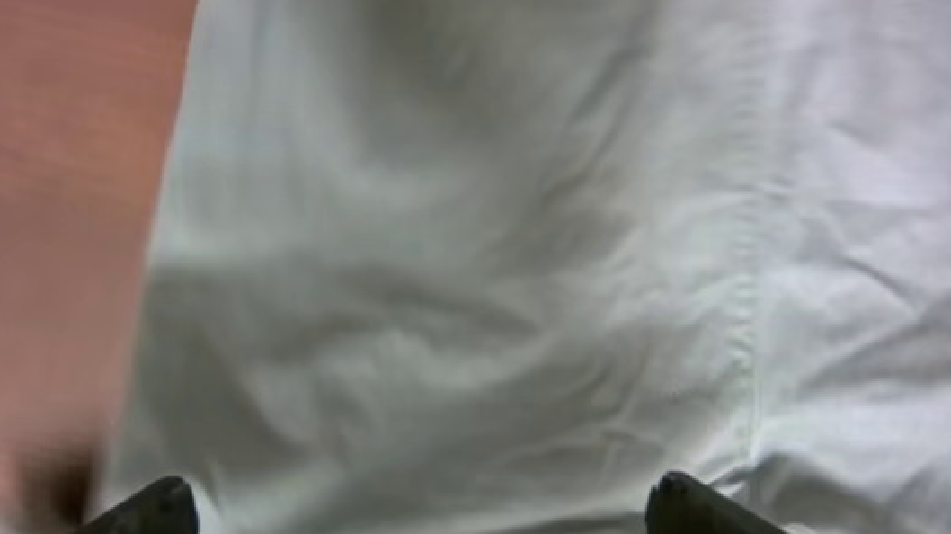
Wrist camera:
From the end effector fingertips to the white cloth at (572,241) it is 8.1 in.
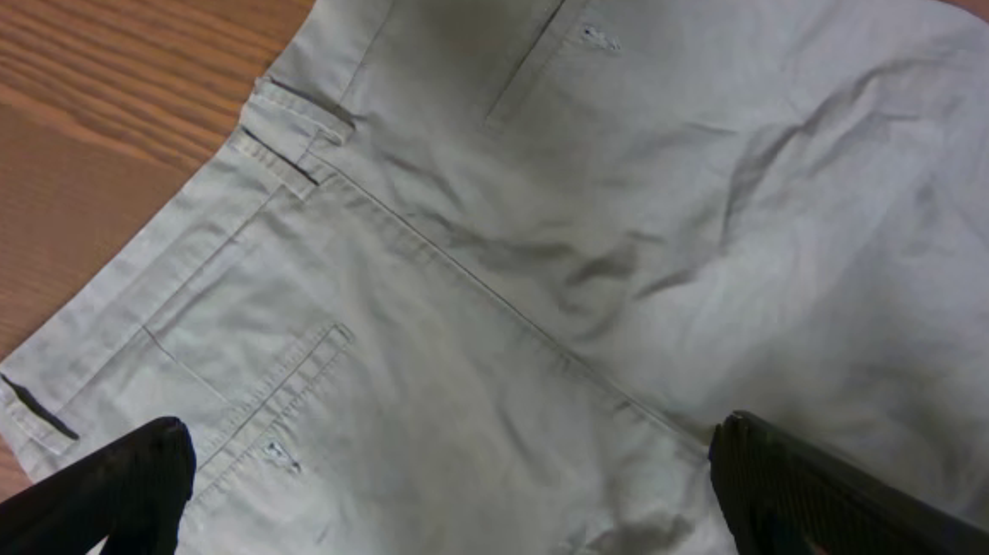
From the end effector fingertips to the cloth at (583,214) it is 9.0 in.
